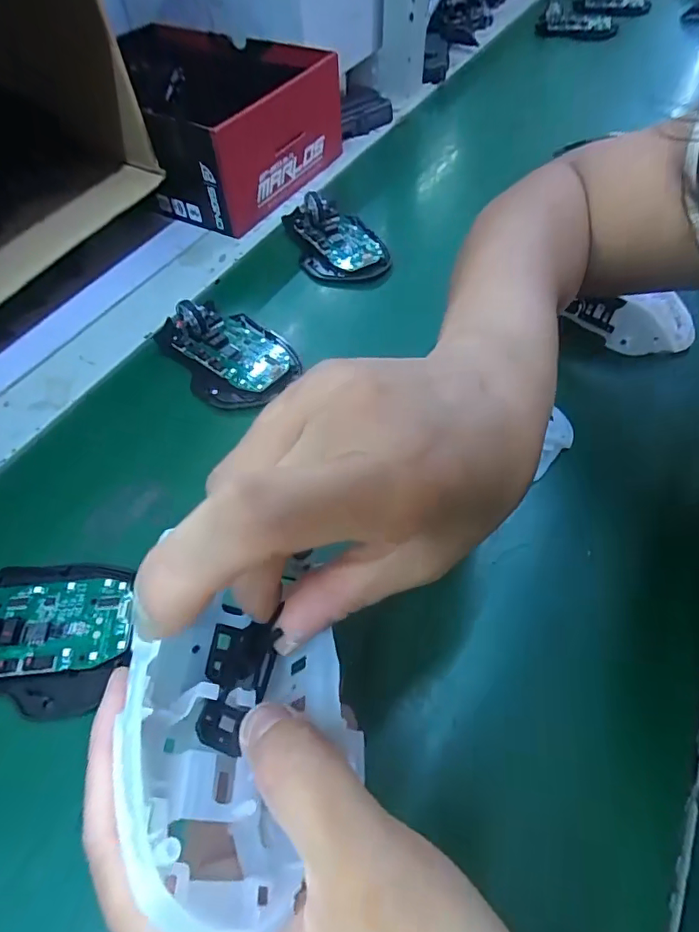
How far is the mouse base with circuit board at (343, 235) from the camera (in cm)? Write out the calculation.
Endpoints: (305, 194), (385, 274)
Real span ≈ 9.9 cm
Apparent span = √((385 - 305)² + (274 - 194)²) = 113 px
Focal length ≈ 500 px
Depth = focal length × real span / apparent span = 500 × 9.9 / 113 = 43.8 cm
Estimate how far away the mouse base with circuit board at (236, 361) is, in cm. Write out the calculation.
Endpoints: (177, 303), (285, 388)
Real span ≈ 9.8 cm
Apparent span = √((285 - 177)² + (388 - 303)²) = 137 px
Depth = focal length × real span / apparent span = 500 × 9.8 / 137 = 35.8 cm
